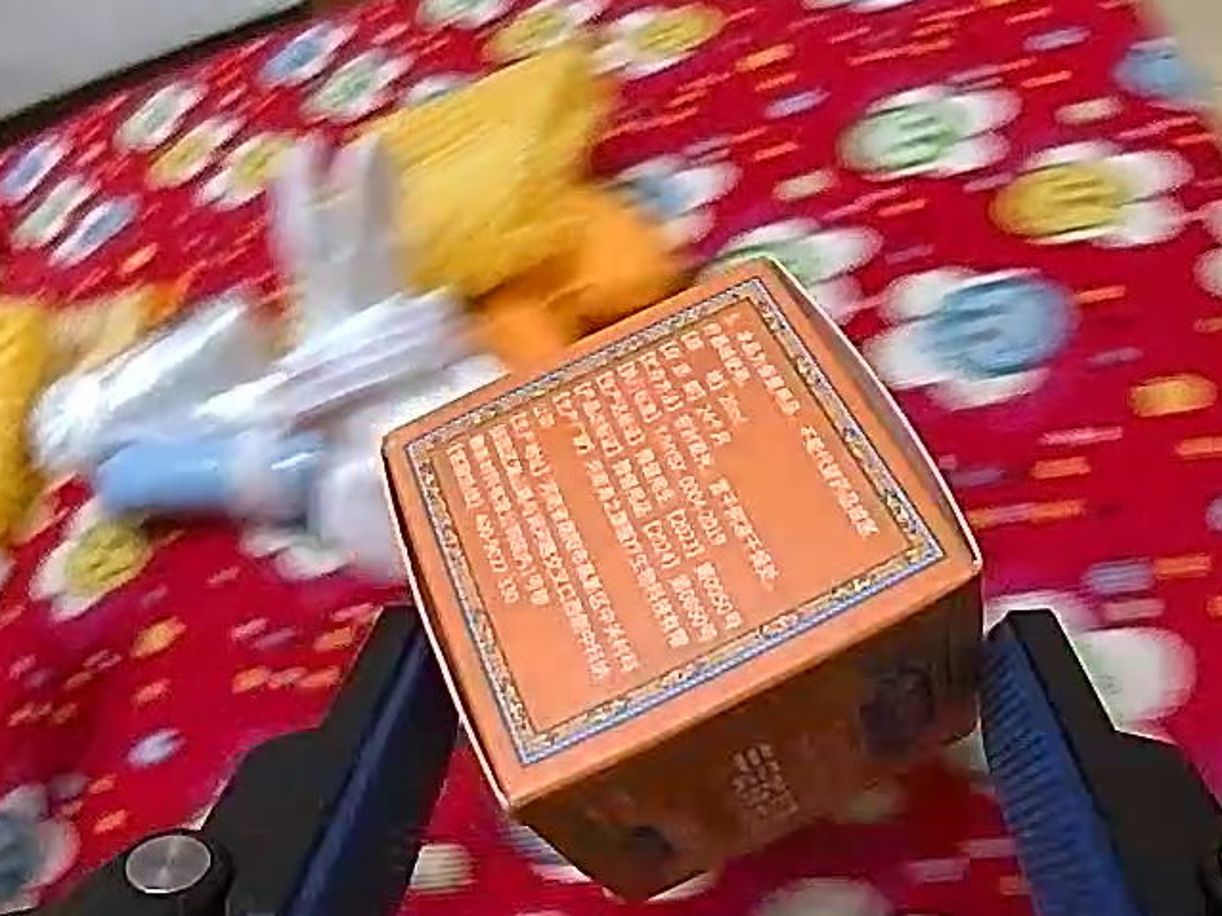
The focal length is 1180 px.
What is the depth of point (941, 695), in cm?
11.4
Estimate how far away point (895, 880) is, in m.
0.16
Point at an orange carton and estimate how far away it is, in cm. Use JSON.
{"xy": [697, 568], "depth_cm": 10.4}
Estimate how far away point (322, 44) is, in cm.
43.6
